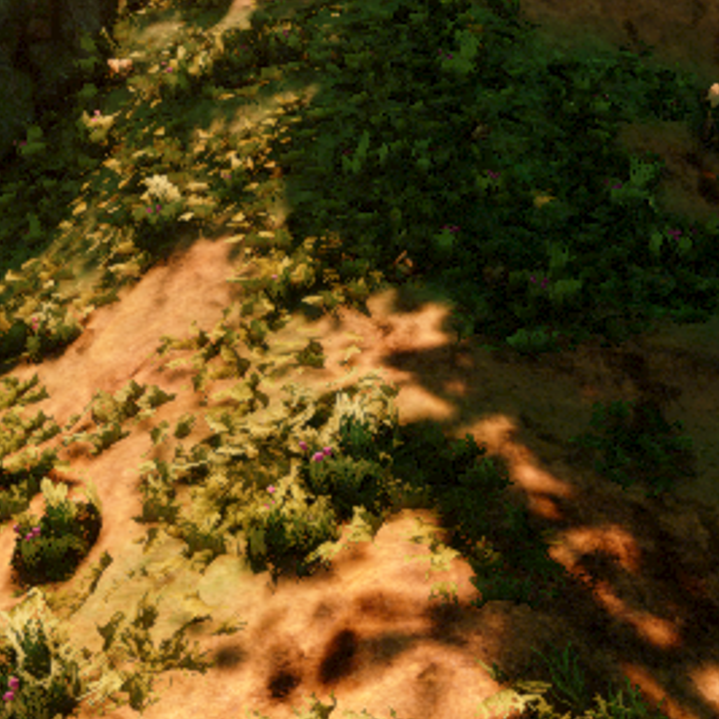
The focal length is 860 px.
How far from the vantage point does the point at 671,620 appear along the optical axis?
4500 millimetres

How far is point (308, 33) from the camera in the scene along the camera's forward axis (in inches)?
423

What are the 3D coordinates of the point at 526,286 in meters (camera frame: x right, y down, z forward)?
(1.44, -0.68, 7.65)

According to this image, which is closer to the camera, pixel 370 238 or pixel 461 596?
pixel 461 596

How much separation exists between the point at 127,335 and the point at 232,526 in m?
3.16

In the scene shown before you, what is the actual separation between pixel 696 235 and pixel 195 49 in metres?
6.44

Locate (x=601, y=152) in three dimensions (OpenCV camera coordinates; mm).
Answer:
(2764, -2434, 9860)

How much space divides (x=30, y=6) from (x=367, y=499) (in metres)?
8.79

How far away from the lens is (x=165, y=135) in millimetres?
10055

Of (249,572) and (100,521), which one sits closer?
(249,572)

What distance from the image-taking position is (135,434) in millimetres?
6510

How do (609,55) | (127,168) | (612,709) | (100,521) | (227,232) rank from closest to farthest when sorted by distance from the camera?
(612,709) < (100,521) < (227,232) < (127,168) < (609,55)

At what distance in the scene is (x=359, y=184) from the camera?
8.75 meters

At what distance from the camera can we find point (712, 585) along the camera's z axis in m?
4.77

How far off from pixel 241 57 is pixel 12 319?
4282mm

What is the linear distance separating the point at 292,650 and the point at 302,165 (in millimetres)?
5782

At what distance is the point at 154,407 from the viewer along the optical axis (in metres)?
6.78

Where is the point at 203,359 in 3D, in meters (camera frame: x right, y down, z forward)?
(-1.31, -0.04, 7.13)

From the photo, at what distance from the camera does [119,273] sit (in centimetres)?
884

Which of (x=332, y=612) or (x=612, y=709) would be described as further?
(x=332, y=612)

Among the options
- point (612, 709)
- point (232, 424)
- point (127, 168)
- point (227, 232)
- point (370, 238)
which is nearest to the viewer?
point (612, 709)

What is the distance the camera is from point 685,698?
13.3 ft

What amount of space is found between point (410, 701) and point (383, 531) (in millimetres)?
1282
